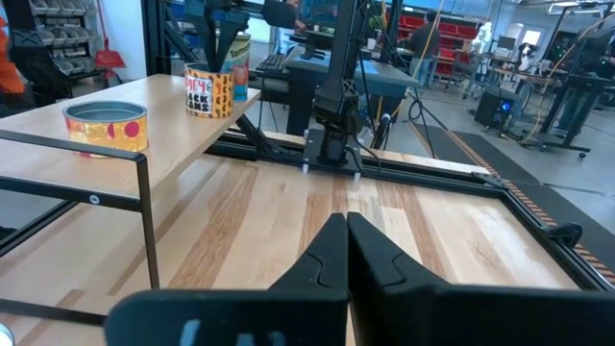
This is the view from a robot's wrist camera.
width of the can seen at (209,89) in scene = 57 mm
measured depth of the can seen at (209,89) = 389 mm
